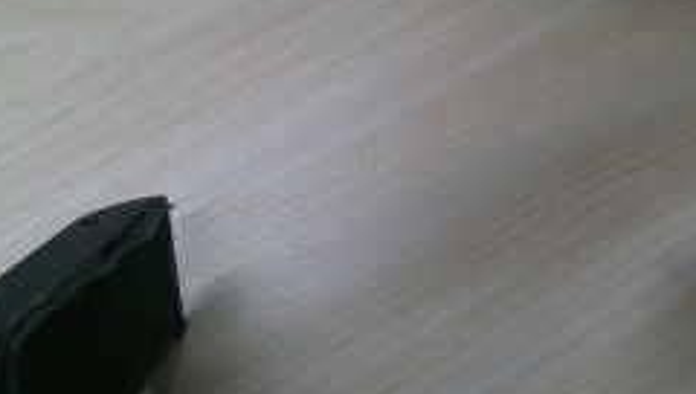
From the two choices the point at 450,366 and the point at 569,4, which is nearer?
the point at 450,366

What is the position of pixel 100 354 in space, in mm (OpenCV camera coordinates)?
(-27, 17, 72)

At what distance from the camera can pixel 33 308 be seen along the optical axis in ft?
0.213

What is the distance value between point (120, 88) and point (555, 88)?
84mm

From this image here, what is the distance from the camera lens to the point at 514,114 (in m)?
0.116

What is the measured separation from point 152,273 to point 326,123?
4.8 cm

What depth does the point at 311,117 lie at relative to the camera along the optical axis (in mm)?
120

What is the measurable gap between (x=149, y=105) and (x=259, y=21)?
0.028 meters

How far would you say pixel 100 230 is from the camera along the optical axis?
80mm

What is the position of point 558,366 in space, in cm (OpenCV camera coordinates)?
(3.3, 2.6, 9.5)

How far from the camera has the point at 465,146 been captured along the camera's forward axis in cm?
11.4

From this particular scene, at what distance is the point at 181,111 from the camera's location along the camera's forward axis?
123 mm

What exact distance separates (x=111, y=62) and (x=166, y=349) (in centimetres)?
6.3

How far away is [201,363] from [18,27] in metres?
0.082

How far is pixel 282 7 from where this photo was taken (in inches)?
5.19

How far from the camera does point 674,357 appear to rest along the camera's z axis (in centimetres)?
9.4

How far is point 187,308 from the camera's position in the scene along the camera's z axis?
0.106 metres

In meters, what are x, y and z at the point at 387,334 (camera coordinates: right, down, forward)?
(0.006, 0.022, 0.100)

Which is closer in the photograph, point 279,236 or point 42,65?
point 279,236

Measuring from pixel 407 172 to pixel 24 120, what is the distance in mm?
73
